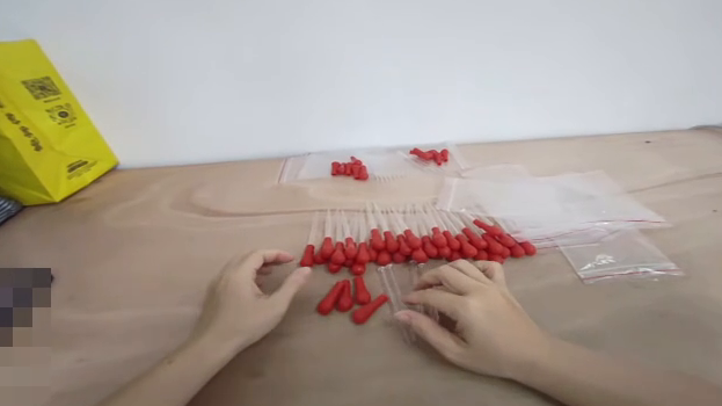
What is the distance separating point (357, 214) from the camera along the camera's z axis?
0.49m

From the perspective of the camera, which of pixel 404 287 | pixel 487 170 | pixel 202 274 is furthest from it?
pixel 487 170

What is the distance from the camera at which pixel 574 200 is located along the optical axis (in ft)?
1.53

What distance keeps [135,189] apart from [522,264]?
58.5 centimetres

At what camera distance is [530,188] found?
1.629ft

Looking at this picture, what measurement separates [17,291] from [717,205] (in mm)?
819

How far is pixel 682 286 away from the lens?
34.6 cm

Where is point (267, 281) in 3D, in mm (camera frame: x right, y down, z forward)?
(-96, 105, 424)

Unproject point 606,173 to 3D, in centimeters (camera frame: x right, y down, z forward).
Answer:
(36.7, -5.6, 51.1)

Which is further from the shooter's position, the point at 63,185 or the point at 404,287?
the point at 63,185

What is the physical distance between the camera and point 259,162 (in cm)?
65.9

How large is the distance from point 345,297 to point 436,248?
0.364 ft

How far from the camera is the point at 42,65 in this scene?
55.1cm

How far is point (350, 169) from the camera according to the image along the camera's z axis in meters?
0.59

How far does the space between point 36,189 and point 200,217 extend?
255 mm

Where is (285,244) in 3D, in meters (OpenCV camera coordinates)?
(-0.087, 0.061, 0.459)

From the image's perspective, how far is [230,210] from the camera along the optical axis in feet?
1.79

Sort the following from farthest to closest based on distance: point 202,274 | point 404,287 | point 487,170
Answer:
point 487,170
point 202,274
point 404,287

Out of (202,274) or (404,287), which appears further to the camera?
(202,274)

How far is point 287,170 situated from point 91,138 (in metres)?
0.33

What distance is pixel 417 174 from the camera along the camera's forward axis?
0.57 metres

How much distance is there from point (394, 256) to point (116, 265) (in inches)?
12.51

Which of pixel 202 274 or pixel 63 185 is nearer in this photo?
pixel 202 274
